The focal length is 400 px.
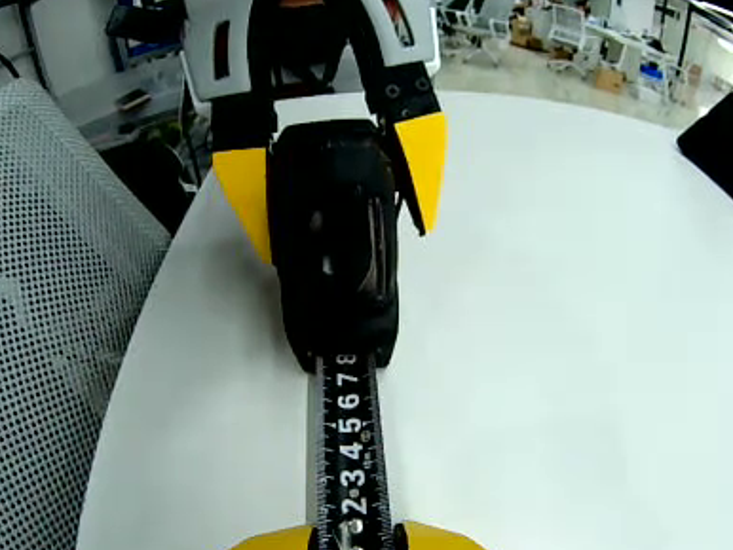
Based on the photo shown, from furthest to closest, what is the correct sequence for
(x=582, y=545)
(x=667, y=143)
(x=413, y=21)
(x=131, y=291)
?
(x=667, y=143), (x=131, y=291), (x=413, y=21), (x=582, y=545)

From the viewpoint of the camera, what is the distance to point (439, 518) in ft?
0.39

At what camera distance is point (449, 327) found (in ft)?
0.59

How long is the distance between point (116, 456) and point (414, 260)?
0.17 meters

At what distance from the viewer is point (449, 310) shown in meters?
0.19

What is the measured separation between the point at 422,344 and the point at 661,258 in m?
0.18

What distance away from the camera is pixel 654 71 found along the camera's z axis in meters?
3.24

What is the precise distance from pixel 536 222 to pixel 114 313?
265mm

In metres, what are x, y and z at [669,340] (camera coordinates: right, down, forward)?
(0.161, 0.029, 0.167)

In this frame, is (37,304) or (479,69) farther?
(479,69)

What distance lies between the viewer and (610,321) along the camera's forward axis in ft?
0.58

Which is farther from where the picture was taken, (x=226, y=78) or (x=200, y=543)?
(x=226, y=78)

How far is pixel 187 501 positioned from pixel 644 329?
228mm

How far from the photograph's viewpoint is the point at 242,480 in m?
0.13

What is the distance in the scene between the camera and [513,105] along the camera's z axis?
0.43 metres

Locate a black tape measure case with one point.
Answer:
(335, 241)

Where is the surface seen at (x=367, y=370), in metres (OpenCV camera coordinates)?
(0.000, 0.037, 0.151)

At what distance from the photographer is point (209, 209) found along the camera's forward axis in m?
0.26
